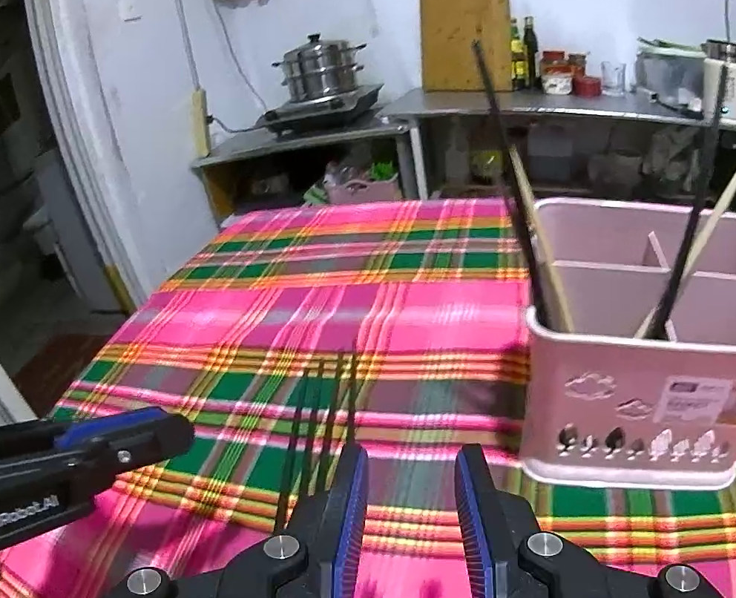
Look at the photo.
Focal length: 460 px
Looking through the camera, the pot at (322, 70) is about 4.4 ft away.
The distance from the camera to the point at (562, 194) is 4.8 ft.
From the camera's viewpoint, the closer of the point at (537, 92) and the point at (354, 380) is the point at (354, 380).
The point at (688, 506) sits 0.7 ft from the camera.
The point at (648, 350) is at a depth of 0.6 ft.
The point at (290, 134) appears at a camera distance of 4.5 ft.
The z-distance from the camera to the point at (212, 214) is 5.2 ft.
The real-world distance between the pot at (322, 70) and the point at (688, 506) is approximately 4.8 ft.
